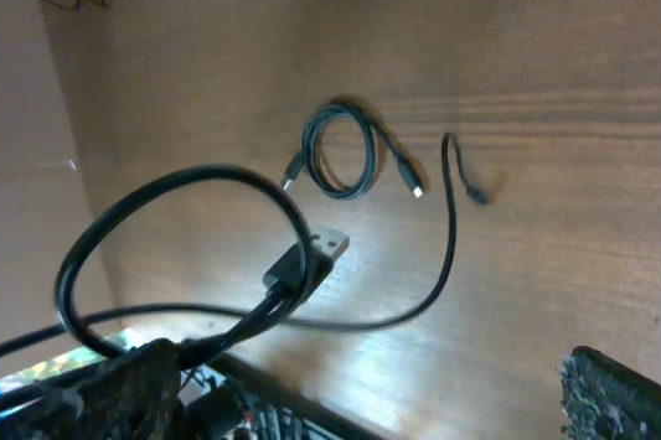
how much to nudge the hand left or right for the small plug at (x=408, y=172)
Tell me briefly.
=> Best guess: 0.025 metres to the right.
After a 0.4 metres push forward along its pointing axis, is the end effector still shy of the small plug at (x=408, y=172)? (yes/no)
=> no
